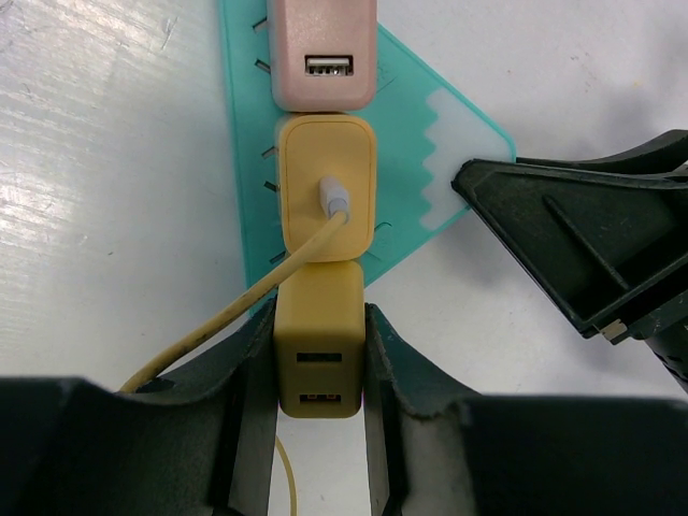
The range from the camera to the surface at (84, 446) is four centimetres.
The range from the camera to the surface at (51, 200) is sixteen centimetres.
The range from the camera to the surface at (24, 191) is fifteen centimetres.
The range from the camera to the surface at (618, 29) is twenty-four centimetres.
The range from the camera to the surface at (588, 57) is twenty-four centimetres.
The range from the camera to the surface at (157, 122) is sixteen centimetres.
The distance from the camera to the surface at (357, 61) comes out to eleven centimetres.
